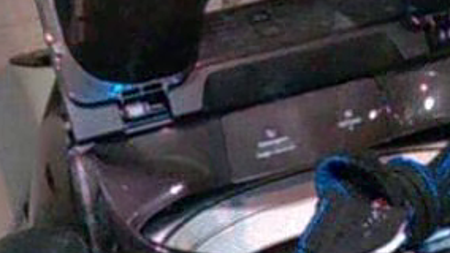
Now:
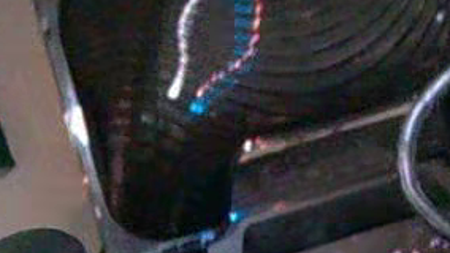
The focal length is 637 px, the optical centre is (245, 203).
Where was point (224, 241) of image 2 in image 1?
[185, 86]
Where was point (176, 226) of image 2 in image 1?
[137, 70]
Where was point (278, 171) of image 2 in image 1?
[236, 27]
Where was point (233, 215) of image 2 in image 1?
[196, 62]
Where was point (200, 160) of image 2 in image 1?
out of view
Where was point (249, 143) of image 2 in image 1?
out of view
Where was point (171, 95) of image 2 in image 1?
out of view
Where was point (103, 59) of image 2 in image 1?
out of view
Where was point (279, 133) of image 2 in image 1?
out of view
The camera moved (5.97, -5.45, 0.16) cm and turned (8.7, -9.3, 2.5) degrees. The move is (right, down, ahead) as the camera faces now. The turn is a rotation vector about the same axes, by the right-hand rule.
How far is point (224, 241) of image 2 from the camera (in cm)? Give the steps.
Same point in image 1: (185, 86)
Lens distortion: small
Corrected for the turn = (185, 86) rotated by (-8.7, 9.3, -2.5) degrees = (286, 185)
Shift in x = 286 - 224 = 62 px
Pixels from centre = 286 - 245 = 41 px
Depth = (focal length · move right - pixels from centre · move ahead) / shift = (637 · 5.97 - 41 · 0.16) / 62 = (3802.89 - 6.56) / 62 = 3796.33 / 62 = 61.2 cm
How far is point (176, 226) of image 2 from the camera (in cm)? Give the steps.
Same point in image 1: (137, 70)
Lens distortion: small
Corrected for the turn = (137, 70) rotated by (-8.7, 9.3, -2.5) degrees = (239, 172)
Shift in x = 239 - 176 = 63 px
Pixels from centre = 239 - 245 = -6 px
Depth = (focal length · move right - pixels from centre · move ahead) / shift = (637 · 5.97 - (-6) · 0.16) / 63 = (3802.89 - (-0.96)) / 63 = 3803.85 / 63 = 60.4 cm
